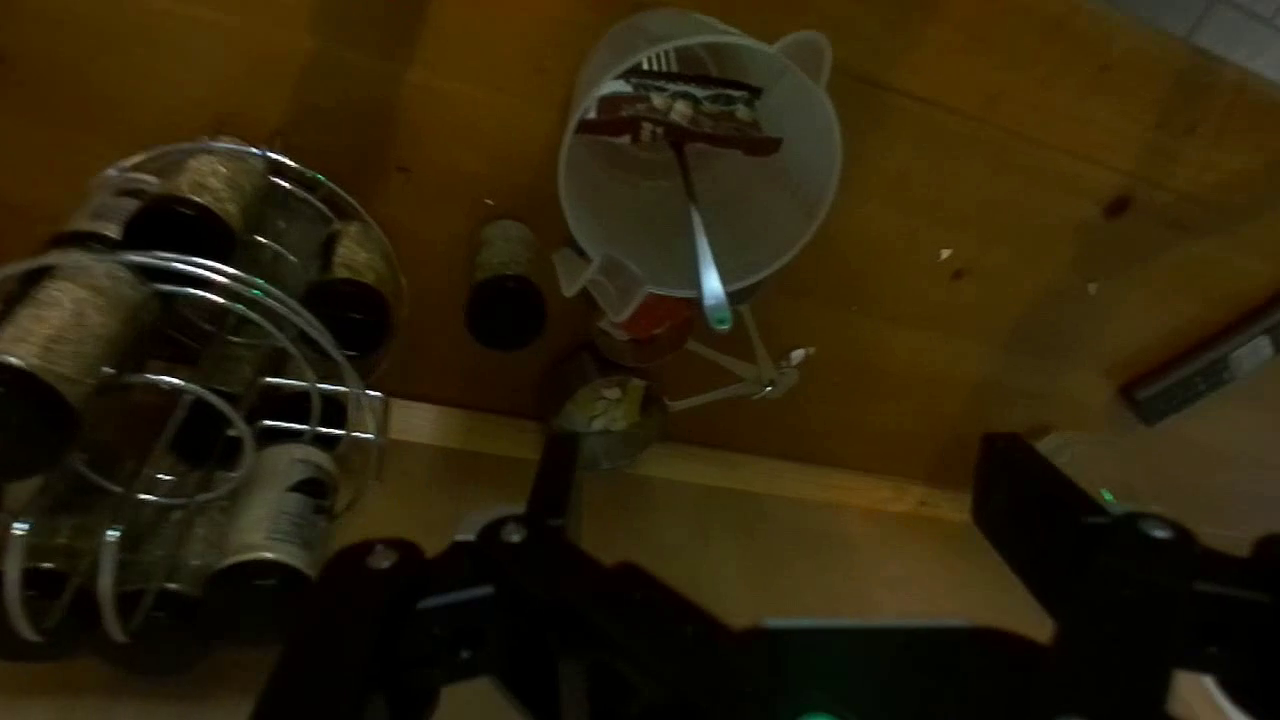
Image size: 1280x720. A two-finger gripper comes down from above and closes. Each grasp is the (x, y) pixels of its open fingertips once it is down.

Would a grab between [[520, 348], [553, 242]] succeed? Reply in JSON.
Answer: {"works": false, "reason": "blocked"}

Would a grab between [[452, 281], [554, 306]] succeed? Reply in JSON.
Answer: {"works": true}

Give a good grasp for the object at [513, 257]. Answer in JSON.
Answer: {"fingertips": [[447, 290], [563, 290]]}

